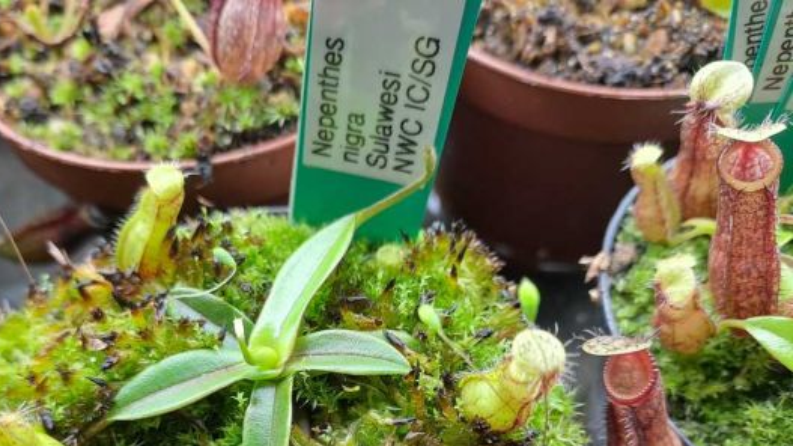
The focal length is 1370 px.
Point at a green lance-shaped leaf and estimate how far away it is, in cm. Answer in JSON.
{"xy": [313, 276], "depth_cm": 20.0}
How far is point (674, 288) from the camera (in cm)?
20.8
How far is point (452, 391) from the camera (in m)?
0.20
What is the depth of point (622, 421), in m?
0.20
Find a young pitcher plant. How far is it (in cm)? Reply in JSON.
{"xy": [268, 348], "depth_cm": 19.4}
